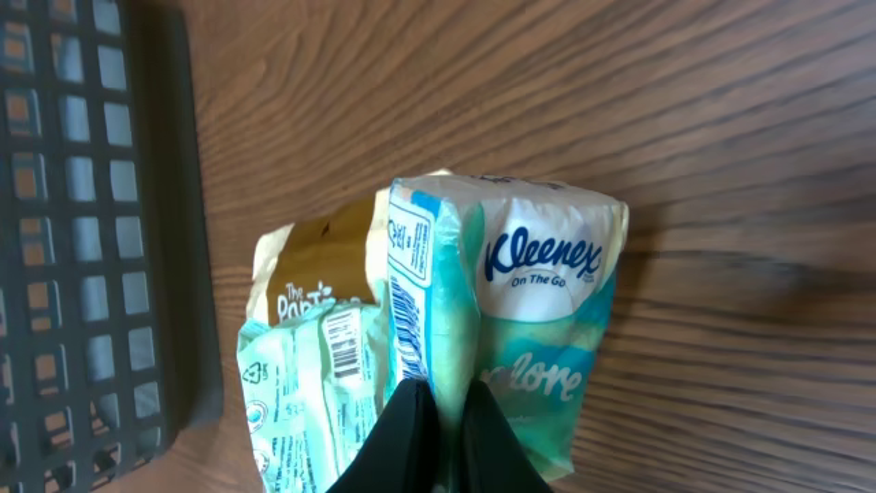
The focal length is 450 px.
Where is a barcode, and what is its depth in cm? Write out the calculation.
Position in the image: (342, 322)
Endpoints: (341, 313), (345, 377)
Size in pixels = sqrt((345 - 341)^2 + (377 - 313)^2) = 64 px
True size: about 2.5 cm
Distance from the camera = focal length * true size / size in pixels = 450 * 2.5 / 64 = 17.6 cm
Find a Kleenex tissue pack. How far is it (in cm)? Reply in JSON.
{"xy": [507, 244], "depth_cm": 8.0}
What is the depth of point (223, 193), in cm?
30.7
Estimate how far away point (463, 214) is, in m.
0.071
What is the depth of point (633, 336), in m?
0.130
